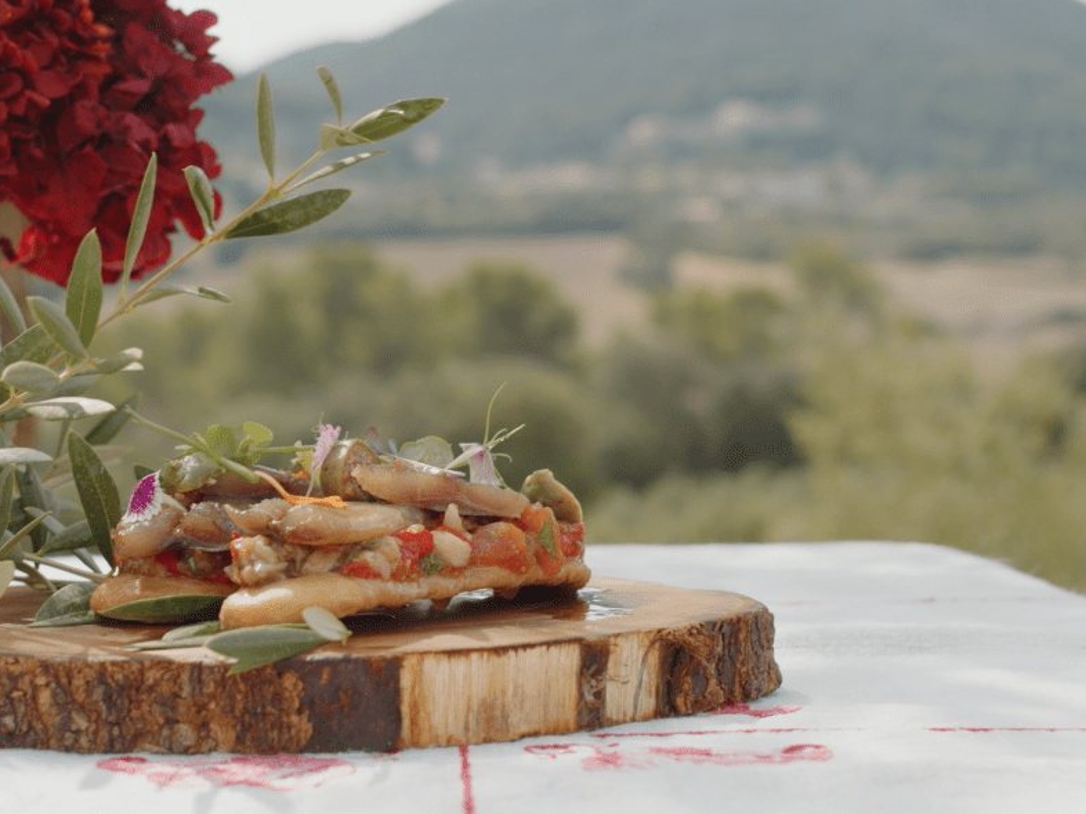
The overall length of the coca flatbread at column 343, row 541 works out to 152 millimetres.
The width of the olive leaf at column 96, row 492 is 13 millimetres.
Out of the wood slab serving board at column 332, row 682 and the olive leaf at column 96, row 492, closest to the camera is the wood slab serving board.
